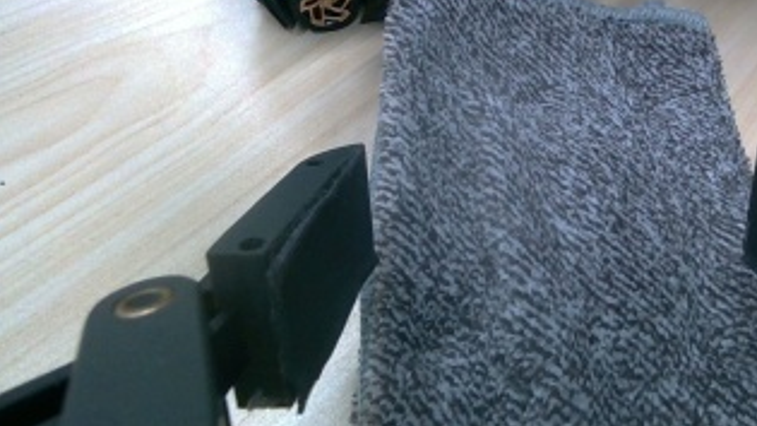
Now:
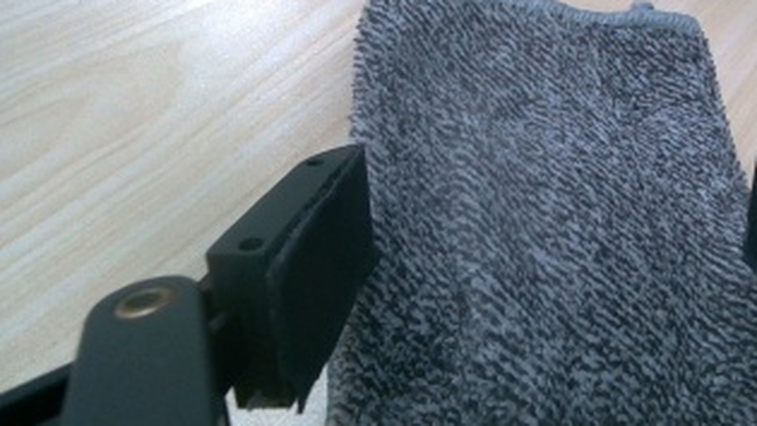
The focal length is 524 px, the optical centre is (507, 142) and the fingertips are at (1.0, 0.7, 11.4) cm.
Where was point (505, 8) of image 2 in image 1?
out of view
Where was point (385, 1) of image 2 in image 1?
out of view
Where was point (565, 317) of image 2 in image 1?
[585, 280]
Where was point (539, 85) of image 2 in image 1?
[557, 72]
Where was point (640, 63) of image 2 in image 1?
[651, 56]
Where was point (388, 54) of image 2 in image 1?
[418, 37]
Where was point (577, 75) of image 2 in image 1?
[593, 65]
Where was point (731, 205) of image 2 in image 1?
[737, 187]
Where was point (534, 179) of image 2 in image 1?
[554, 156]
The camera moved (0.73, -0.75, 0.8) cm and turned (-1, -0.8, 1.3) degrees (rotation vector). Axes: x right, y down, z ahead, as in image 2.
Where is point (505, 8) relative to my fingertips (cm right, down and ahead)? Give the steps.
Same point in image 1: out of view, so can't triangulate
Estimated depth ~ 14.4 cm
Right of the camera = (x - centre x) * depth / focal length = (505 - 507) * 14.4 / 524 = -0.1 cm
Down from the camera = (y - centre y) * depth / focal length = (8 - 142) * 14.4 / 524 = -3.7 cm
From the fingertips = (right, down, depth) - fingertips = (-0.1, -3.7, 14.4) - (1.0, 0.7, 11.4) = (-1.1, -4.4, 3.0) cm
If I closed now, would that point be between the fingertips? no
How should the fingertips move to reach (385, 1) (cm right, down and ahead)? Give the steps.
Same point in image 1: out of view, so can't triangulate
Estimated depth ~ 13.6 cm
Right of the camera = (x - centre x) * depth / focal length = (385 - 507) * 13.6 / 524 = -3.2 cm
Down from the camera = (y - centre y) * depth / focal length = (1 - 142) * 13.6 / 524 = -3.7 cm
From the fingertips = (right, down, depth) - fingertips = (-3.2, -3.7, 13.6) - (1.0, 0.7, 11.4) = (-4.2, -4.4, 2.2) cm
If I closed now, would that point be between the fingertips? no
